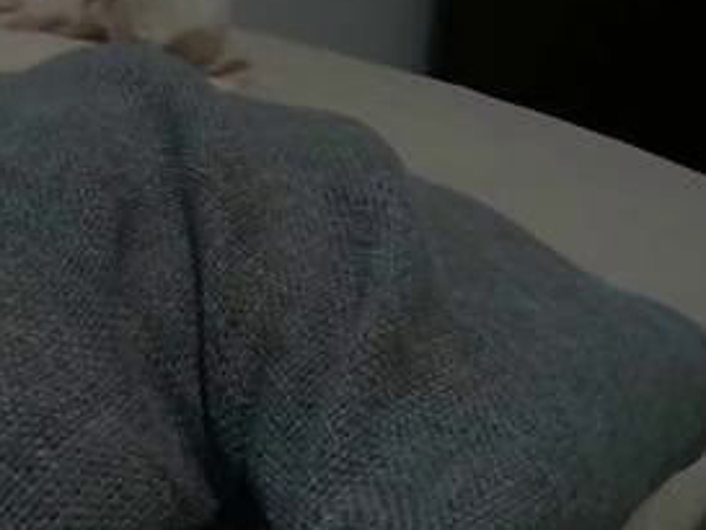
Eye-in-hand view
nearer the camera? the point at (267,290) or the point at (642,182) the point at (267,290)
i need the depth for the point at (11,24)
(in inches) 35.4 inches
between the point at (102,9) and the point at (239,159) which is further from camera the point at (102,9)
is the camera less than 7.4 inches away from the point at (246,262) yes
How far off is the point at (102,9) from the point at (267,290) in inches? 30.3 inches
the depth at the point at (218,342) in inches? 4.4 inches
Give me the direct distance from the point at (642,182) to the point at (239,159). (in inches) 30.7 inches
